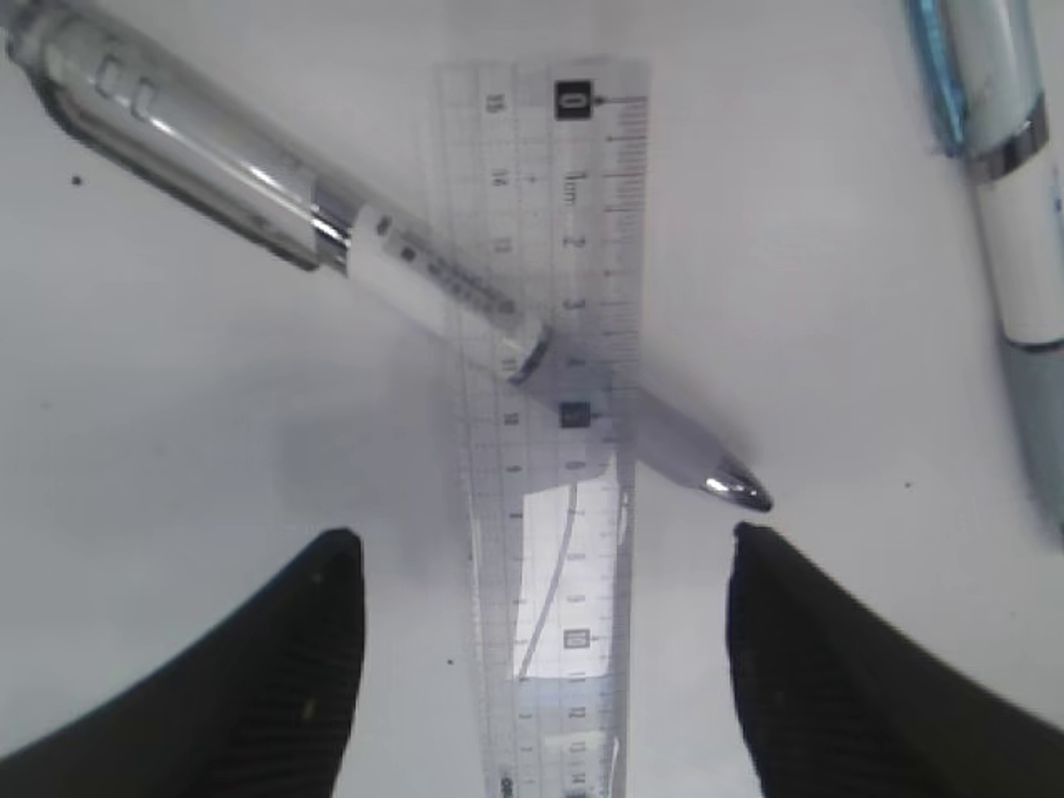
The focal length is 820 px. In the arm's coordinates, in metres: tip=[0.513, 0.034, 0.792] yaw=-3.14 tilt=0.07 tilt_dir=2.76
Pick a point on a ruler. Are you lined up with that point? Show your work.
Ruler: pixel (544, 140)
Going straight down, the gripper lands at: (535, 481)
Offset right in the picture: about 0.000 m
Offset up in the picture: about 0.060 m
Picture right, in the arm's axes = (cos(yaw), sin(yaw)) = (cos(-3.14), sin(-3.14)) = (-1.000, -0.002)
Picture up, in the arm's axes = (-sin(yaw), cos(yaw)) = (0.002, -1.000)
Move = offset right * picture right + offset up * picture up = 0.000 * (-1.000, -0.002) + 0.060 * (0.002, -1.000) = (0.000, -0.060) m
Goal = tip + move = (0.513, 0.034) + (0.000, -0.060) = (0.513, -0.026) m
Length of the move = sqrt(0.000^2 + (-0.060)^2) = 0.060 m
Lined up (within 0.02 m)? 0.060 >= 0.02, so no
